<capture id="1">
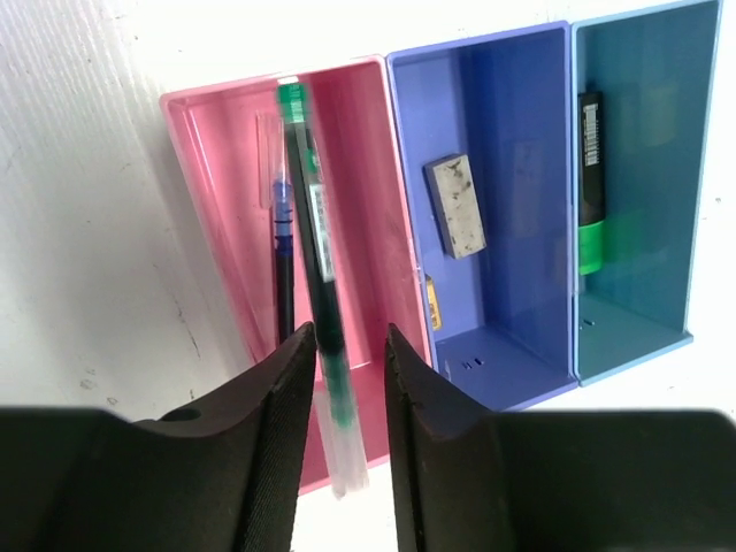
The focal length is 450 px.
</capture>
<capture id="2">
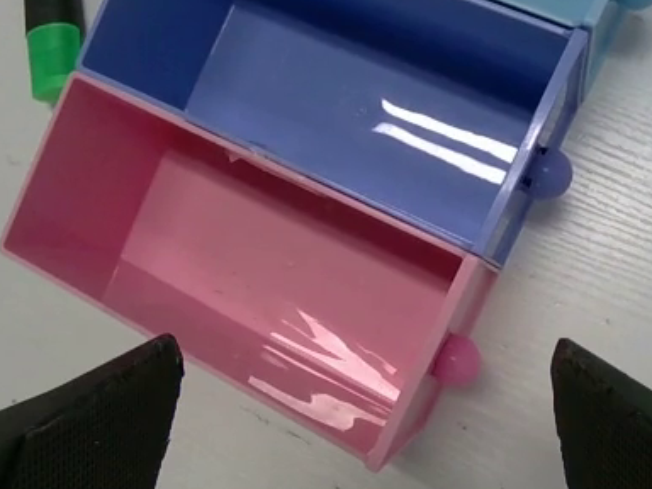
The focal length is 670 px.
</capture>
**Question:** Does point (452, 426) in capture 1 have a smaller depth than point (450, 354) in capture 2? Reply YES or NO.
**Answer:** YES

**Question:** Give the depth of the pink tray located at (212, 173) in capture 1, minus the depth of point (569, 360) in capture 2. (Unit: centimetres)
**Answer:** 7.9 cm

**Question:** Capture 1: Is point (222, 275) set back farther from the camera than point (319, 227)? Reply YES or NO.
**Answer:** YES

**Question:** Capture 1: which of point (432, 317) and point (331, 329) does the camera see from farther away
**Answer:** point (432, 317)

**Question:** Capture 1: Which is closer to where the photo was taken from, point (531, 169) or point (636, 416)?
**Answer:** point (636, 416)

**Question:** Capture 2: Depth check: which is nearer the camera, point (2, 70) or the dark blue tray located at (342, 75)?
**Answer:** the dark blue tray located at (342, 75)

